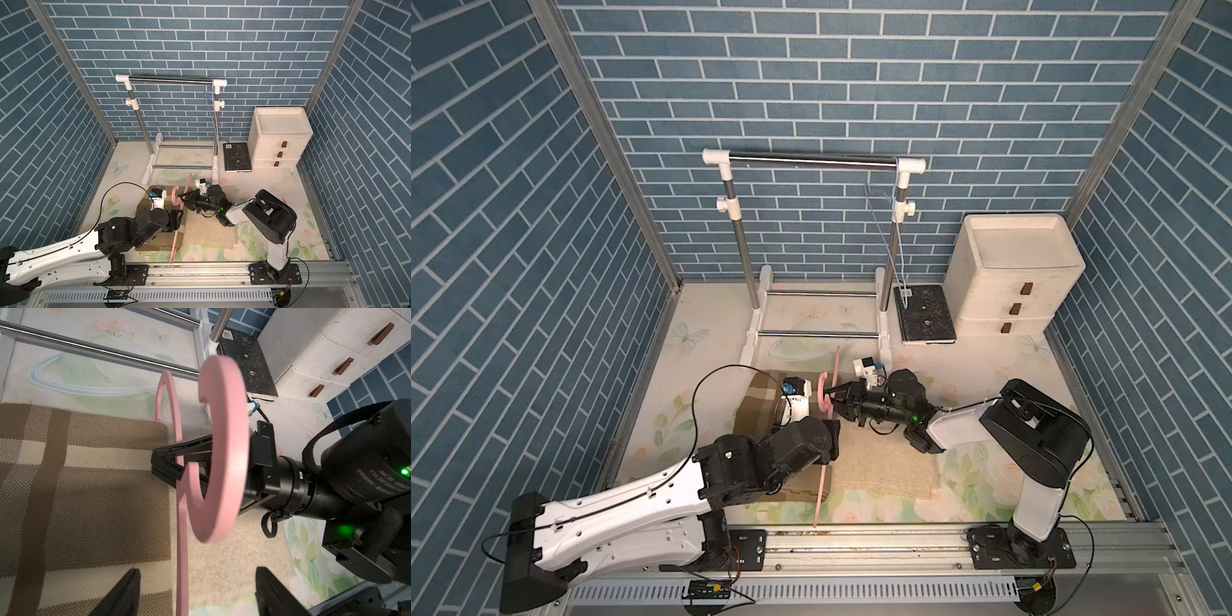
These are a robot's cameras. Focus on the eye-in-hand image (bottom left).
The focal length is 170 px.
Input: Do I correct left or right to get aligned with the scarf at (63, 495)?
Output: Left.
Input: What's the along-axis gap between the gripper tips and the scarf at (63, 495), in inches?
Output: ~4.3 inches.
